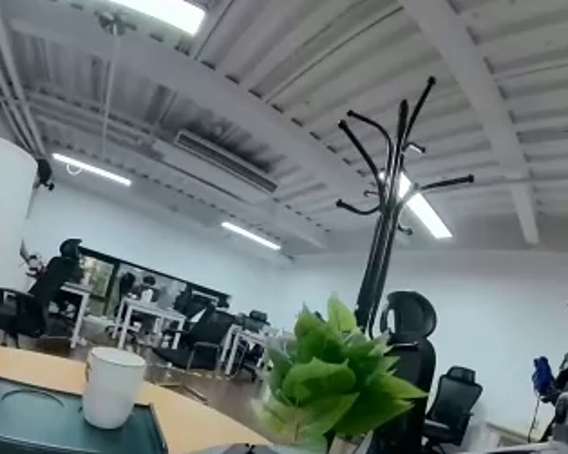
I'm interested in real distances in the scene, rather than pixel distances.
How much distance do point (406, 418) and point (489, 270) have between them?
3.15m

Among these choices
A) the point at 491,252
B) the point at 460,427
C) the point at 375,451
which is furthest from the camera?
the point at 491,252

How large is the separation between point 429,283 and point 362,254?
1.21 meters

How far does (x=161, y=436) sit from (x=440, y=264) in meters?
3.94

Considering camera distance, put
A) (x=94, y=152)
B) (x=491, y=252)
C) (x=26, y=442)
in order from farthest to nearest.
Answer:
(x=94, y=152) → (x=491, y=252) → (x=26, y=442)

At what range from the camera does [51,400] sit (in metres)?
0.23

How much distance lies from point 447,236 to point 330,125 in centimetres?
157.2

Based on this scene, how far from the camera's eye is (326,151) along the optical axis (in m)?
2.91

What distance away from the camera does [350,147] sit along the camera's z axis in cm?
291.5

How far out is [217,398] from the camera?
8.462ft

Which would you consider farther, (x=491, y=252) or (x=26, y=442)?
(x=491, y=252)

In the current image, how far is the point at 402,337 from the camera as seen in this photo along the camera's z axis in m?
0.86

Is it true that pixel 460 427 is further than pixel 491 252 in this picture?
No

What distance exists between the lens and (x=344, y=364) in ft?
0.74

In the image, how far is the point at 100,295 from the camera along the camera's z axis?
4210 mm

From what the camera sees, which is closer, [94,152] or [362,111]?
[362,111]

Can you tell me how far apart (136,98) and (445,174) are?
332.1 cm

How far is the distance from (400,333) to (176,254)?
4.50m

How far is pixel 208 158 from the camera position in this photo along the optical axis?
3.11 metres

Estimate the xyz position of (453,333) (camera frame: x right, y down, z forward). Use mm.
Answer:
(2095, 1163, 2953)

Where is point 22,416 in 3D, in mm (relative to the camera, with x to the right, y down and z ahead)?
(-287, 189, 169)

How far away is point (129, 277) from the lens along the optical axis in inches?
164.72

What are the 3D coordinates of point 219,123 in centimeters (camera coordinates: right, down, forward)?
(-67.8, -116.4, 305.6)
